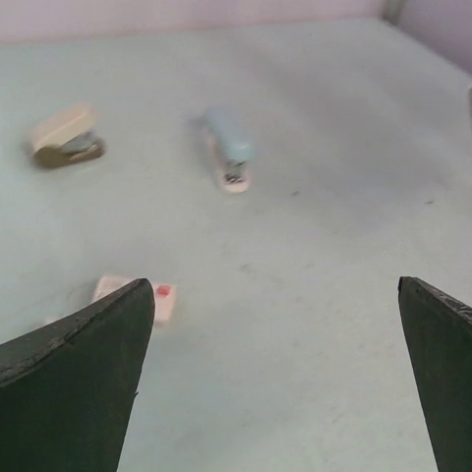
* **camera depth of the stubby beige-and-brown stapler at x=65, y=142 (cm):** 39
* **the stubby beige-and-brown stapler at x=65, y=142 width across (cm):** 6
